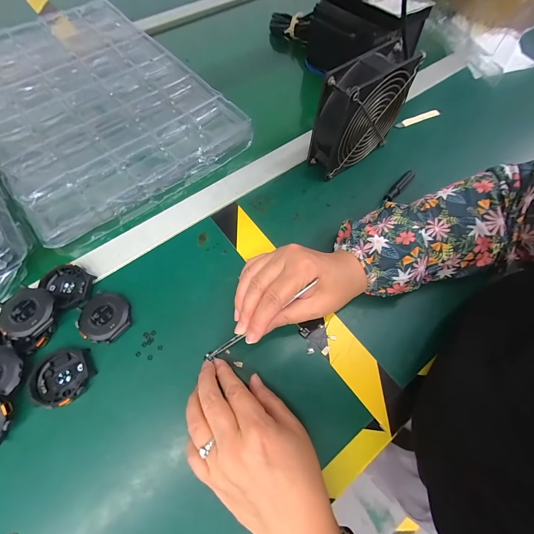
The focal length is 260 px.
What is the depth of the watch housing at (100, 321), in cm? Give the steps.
Endpoints: (76, 322), (131, 322)
Physical span ≈ 5.8 cm
Span in pixels = 131 − 76 = 55 px
Distance from the camera = focal length × physical span / span in pixels = 260 × 5.8 / 55 = 27.4 cm
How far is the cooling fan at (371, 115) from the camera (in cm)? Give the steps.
Endpoints: (399, 37), (328, 180)
Physical span ≈ 20.0 cm
Span in pixels = √((399 − 328)² + (180 − 37)²) = 160 px
Distance from the camera = focal length × physical span / span in pixels = 260 × 20.0 / 160 = 32.5 cm
